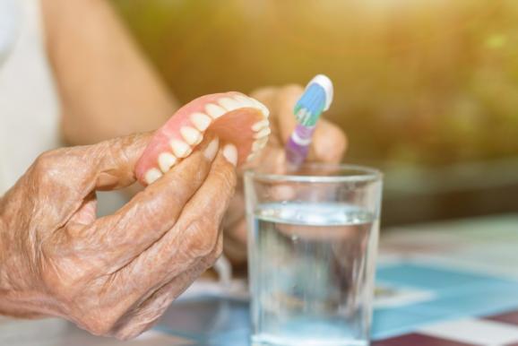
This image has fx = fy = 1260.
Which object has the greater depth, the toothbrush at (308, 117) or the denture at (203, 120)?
the toothbrush
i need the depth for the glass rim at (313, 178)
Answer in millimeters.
654 mm
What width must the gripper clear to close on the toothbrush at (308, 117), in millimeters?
13 mm
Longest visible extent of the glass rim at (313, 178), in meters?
0.07 m
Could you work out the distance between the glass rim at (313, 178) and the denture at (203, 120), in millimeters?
113 mm
